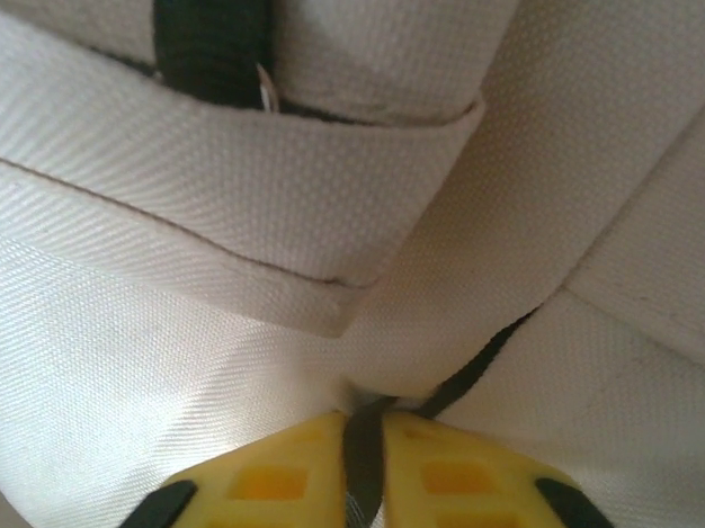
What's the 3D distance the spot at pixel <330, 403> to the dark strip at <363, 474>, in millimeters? about 16 mm
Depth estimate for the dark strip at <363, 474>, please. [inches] about 3.4 in
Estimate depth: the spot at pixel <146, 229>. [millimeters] about 65 mm
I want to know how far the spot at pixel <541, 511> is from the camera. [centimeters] about 5.5 cm
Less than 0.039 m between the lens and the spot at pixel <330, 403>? no
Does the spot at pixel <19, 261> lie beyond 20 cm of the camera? no
